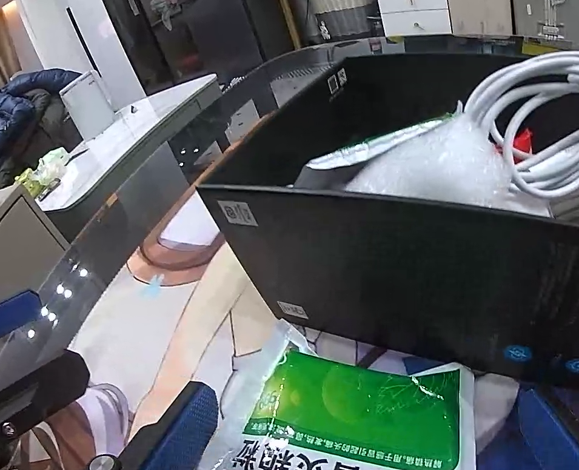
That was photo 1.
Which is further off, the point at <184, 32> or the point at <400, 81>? point at <184, 32>
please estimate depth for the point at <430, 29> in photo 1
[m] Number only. 1.559
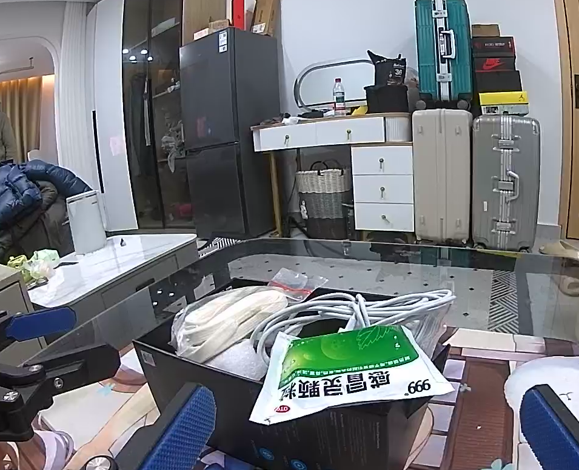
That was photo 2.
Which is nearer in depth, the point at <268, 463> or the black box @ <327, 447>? black box @ <327, 447>
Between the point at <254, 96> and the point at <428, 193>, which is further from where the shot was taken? point at <254, 96>
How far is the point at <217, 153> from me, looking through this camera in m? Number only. 2.440
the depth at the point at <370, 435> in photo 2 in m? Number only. 0.144
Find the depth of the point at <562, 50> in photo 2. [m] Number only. 1.582
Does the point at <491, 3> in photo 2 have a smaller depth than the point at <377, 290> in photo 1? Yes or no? No
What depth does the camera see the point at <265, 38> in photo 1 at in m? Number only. 2.049
